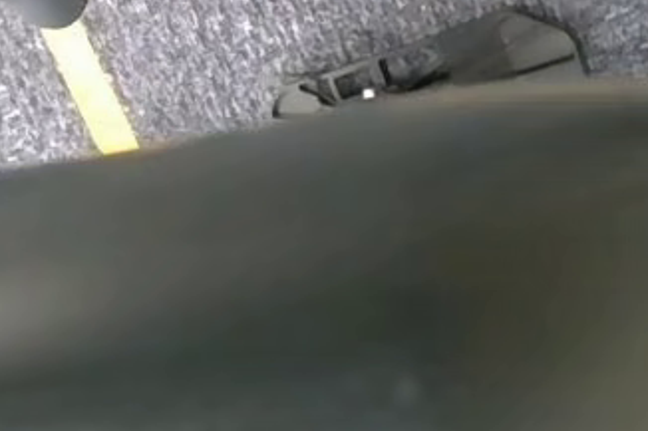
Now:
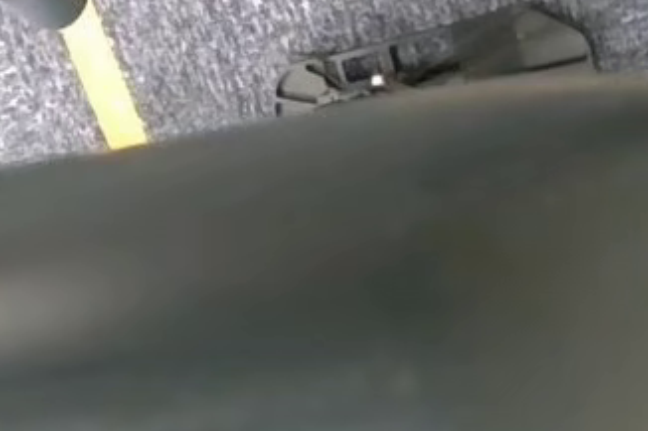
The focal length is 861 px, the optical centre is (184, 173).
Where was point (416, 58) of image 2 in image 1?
[406, 70]
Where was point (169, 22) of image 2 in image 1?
[164, 54]
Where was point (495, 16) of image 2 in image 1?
[481, 23]
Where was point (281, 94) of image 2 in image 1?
[277, 115]
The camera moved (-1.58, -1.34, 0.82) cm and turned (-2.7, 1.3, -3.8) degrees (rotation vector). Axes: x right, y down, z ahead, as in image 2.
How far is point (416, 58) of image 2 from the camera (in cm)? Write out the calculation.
In image 1: (406, 70)
Lens distortion: small
Without the rotation = (406, 70) rotated by (2.7, -1.3, 3.8) degrees = (394, 44)
Shift in x = 394 − 416 = -22 px
Pixels from centre = 394 − 184 = 210 px
Depth = (focal length × move right − pixels from centre × move ahead) ÷ shift = (861 × (-1.58) − 210 × 0.82) ÷ (-22) = (-1360.38 − 172.2) ÷ (-22) = -1532.58 ÷ (-22) = 69.7 cm
